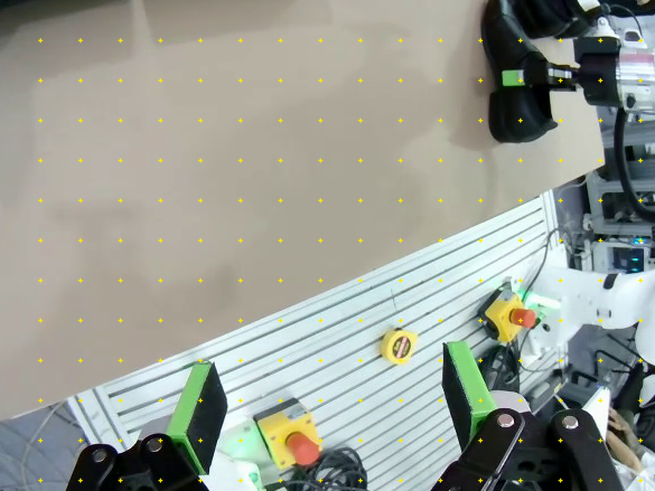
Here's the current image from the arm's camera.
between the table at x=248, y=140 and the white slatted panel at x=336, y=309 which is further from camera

The white slatted panel.

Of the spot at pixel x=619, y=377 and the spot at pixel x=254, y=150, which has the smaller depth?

The spot at pixel x=254, y=150.

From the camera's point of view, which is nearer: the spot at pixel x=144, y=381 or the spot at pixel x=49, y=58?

The spot at pixel x=49, y=58.

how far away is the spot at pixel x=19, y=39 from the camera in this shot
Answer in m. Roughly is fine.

0.28 m.

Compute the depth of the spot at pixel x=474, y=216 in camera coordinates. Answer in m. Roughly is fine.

0.57 m.

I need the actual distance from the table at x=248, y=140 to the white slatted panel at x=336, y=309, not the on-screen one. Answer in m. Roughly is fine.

0.32 m.

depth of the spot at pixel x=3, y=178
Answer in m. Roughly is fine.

0.29 m.

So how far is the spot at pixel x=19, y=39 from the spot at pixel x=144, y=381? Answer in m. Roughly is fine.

0.45 m.

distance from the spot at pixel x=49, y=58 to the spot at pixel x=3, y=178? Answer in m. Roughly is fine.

0.12 m.

